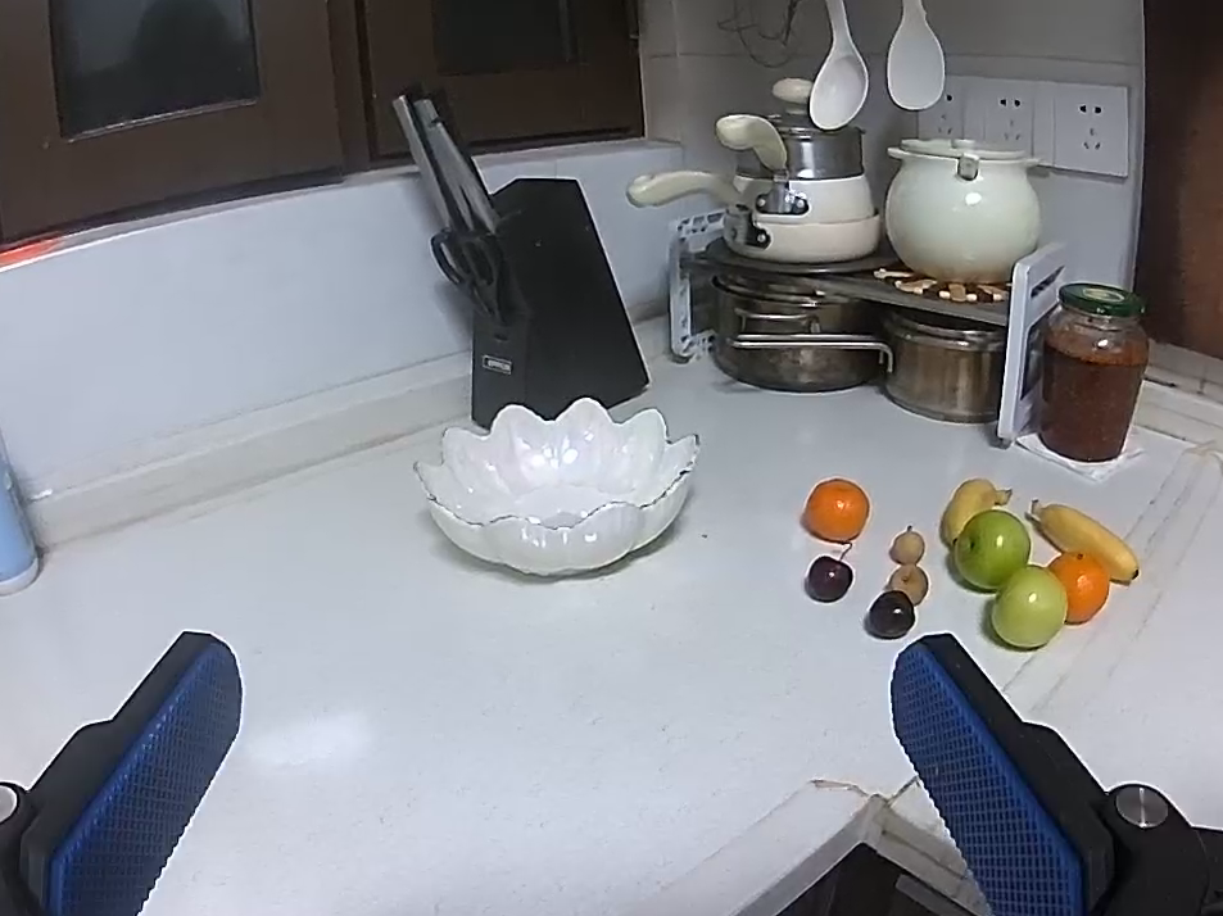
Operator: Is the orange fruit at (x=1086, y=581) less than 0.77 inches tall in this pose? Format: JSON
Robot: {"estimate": false}
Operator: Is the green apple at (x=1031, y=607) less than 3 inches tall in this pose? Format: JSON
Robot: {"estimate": true}
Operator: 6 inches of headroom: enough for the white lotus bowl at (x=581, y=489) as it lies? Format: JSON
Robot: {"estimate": true}
